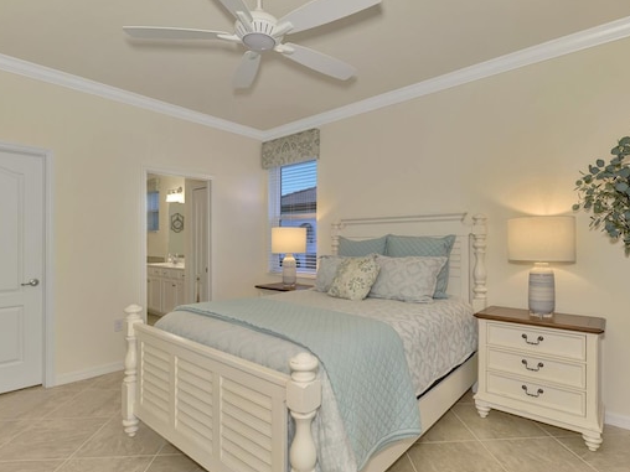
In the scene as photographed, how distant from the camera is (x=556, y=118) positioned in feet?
8.64

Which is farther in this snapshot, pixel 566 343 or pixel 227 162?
pixel 227 162

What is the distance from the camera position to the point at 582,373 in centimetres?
212

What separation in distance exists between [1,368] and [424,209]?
3819 mm

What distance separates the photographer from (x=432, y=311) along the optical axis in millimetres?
2405

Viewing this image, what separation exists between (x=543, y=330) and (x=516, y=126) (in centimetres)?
157

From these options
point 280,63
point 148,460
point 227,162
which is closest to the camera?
point 148,460

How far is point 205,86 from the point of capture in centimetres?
335

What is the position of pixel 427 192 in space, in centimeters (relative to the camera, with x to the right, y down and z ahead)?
(105, -40, 332)

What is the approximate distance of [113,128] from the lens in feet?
11.5

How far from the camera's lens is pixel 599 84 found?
248cm

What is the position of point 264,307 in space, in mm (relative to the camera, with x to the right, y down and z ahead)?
(-330, 477, 2379)

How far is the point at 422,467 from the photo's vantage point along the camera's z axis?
1957mm

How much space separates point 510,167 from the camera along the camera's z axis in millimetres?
2836

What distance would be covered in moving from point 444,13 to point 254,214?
3.15 m

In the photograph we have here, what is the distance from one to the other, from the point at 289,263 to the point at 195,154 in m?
1.64

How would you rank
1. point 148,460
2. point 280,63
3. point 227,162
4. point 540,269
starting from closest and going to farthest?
point 148,460
point 540,269
point 280,63
point 227,162

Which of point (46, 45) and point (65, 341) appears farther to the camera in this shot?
point (65, 341)

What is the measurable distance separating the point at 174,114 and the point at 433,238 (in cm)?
299

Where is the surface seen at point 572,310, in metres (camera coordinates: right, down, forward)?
(1.86, 0.54, 2.55)

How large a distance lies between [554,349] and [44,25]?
13.0ft

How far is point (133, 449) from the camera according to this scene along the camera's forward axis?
7.09 feet

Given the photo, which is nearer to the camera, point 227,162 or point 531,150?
point 531,150
